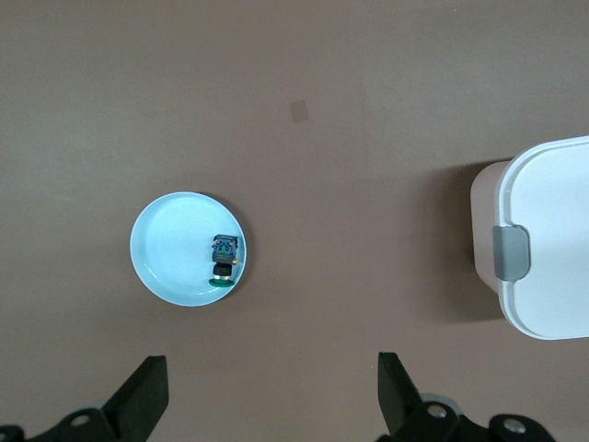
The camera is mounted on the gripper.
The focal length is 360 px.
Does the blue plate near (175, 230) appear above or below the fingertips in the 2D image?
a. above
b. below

a.

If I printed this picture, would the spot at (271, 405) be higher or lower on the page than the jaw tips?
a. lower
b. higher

a.

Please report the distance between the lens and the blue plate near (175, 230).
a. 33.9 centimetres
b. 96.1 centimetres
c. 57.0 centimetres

c.

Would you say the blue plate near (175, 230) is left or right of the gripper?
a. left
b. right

a.

